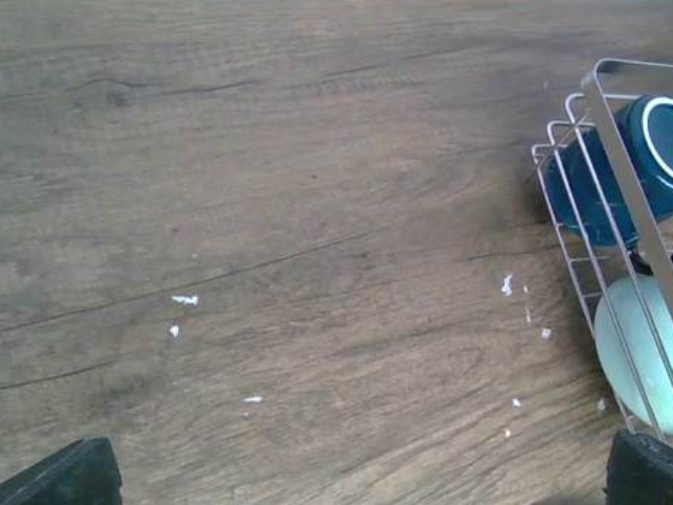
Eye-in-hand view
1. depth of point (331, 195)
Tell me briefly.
Along the camera's viewing axis, point (331, 195) is 0.395m out.
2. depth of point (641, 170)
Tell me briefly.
Along the camera's viewing axis, point (641, 170) is 0.358m out.
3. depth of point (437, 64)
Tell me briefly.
Along the camera's viewing axis, point (437, 64) is 0.488m out.
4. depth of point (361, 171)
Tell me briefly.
Along the camera's viewing axis, point (361, 171) is 0.413m out.
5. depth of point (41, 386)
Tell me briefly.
Along the camera's viewing axis, point (41, 386) is 0.288m out.
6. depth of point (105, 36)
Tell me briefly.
Along the camera's viewing axis, point (105, 36) is 0.387m out.
